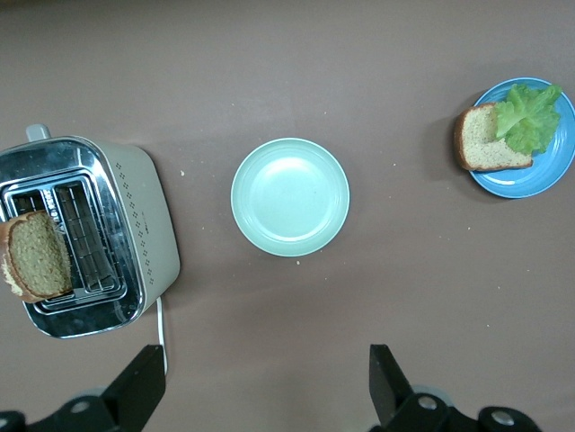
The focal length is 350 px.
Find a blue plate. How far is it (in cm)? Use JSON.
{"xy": [524, 182], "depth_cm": 60.4}
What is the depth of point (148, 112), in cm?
58.1
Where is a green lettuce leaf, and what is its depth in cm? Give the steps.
Location: (527, 117)
Endpoints: (527, 154), (528, 87)
Size in the image = √((528 - 527)² + (154 - 87)²) = 67 px
Actual size ≈ 10.8 cm
Distance = focal length × actual size / size in the image = 350 × 10.8 / 67 = 56.4 cm
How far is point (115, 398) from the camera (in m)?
0.113
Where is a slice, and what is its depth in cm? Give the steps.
Location: (480, 152)
Endpoints: (489, 104), (495, 169)
Size in the image = √((495 - 489)² + (169 - 104)²) = 65 px
Actual size ≈ 10.6 cm
Distance = focal length × actual size / size in the image = 350 × 10.6 / 65 = 57.1 cm
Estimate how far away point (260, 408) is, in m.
0.663
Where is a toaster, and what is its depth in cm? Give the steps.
Location: (99, 188)
Endpoints: (62, 136), (115, 327)
Size in the image = √((115 - 62)² + (327 - 136)²) = 198 px
Actual size ≈ 24.3 cm
Distance = focal length × actual size / size in the image = 350 × 24.3 / 198 = 43.0 cm
